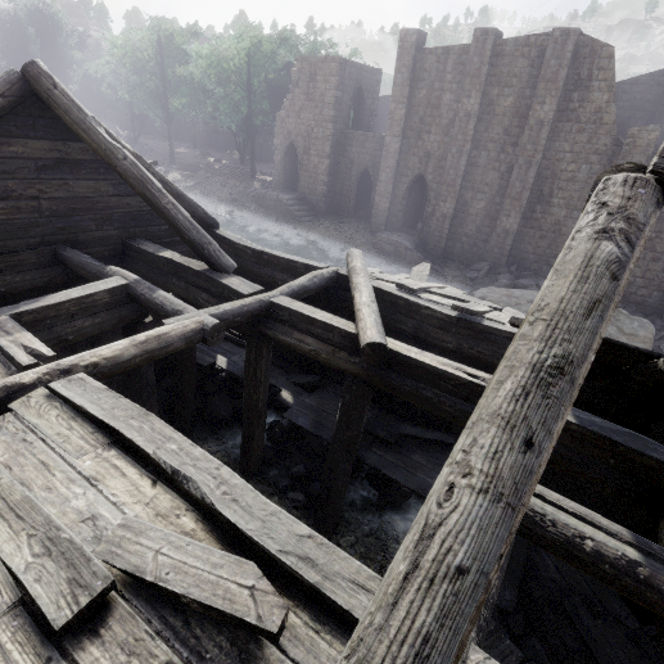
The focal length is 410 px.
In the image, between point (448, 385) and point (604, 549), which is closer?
point (604, 549)

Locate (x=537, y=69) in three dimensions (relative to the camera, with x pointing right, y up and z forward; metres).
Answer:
(11.19, 14.22, 23.45)

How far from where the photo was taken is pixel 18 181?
7.73m

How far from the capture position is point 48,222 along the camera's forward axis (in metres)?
8.34

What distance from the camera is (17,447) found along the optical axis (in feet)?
12.4

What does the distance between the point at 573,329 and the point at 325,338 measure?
5196 millimetres

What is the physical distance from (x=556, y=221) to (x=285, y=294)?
22.5 metres

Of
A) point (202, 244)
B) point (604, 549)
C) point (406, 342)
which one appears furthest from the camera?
point (406, 342)

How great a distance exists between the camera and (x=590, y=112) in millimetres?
22512

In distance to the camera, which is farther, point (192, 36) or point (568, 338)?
point (192, 36)

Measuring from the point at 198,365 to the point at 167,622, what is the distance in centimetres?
875

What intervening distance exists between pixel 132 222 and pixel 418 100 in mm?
24366

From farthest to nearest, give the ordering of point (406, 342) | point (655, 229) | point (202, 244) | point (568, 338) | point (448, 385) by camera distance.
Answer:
point (655, 229) > point (406, 342) > point (202, 244) > point (448, 385) > point (568, 338)

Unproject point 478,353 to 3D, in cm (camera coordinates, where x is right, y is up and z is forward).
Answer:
(297, -47, 841)

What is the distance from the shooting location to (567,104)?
23032 millimetres

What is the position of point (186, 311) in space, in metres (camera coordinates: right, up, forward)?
(-2.38, 0.32, 6.71)

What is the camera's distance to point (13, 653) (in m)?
2.37

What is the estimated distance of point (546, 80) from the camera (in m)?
23.0

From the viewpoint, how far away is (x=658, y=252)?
2216 centimetres

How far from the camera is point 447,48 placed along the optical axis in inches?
1025

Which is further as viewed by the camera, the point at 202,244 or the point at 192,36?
the point at 192,36

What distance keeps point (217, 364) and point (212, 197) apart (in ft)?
97.5

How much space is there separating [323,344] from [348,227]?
1065 inches
